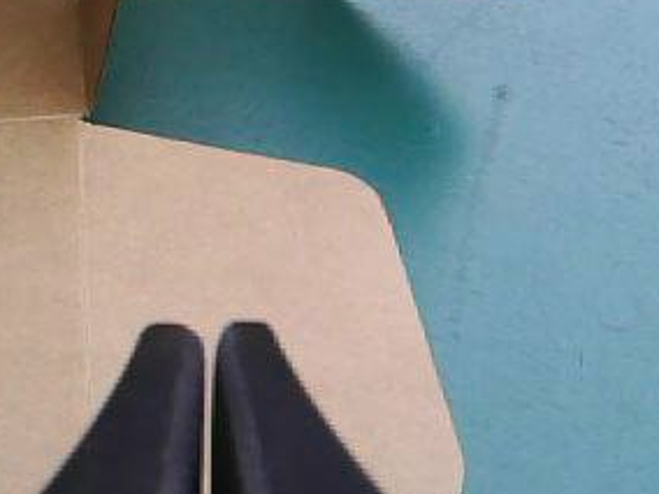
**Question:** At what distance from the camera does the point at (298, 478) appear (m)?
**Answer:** approximately 0.090m

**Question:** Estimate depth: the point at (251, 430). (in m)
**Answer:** approximately 0.097m

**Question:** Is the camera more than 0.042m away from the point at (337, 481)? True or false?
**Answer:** true

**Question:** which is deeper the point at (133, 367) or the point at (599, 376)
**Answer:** the point at (599, 376)

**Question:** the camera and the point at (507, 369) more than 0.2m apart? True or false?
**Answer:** true

